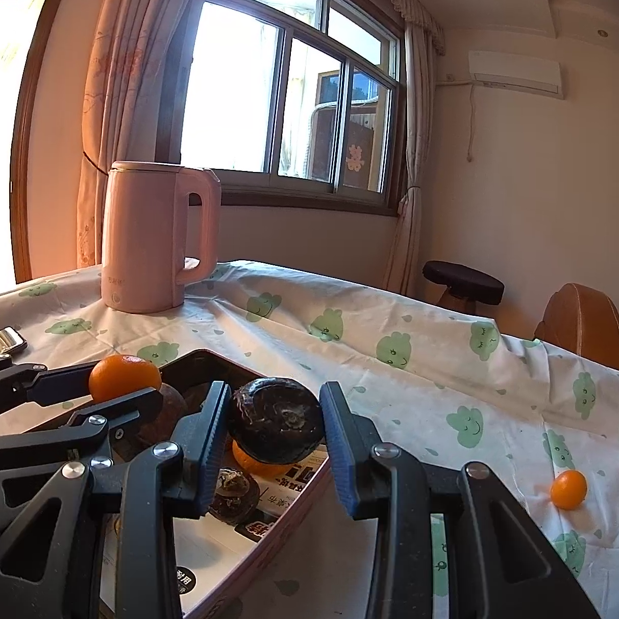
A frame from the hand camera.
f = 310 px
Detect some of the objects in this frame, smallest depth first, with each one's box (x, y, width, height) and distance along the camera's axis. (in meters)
- orange fruit: [88, 354, 74, 49], 0.144 m
- orange fruit: [232, 440, 59, 40], 0.190 m
- pink electric kettle: [101, 161, 119, 152], 0.414 m
- black round stool: [423, 260, 82, 55], 1.678 m
- pink curtain: [383, 24, 53, 272], 2.201 m

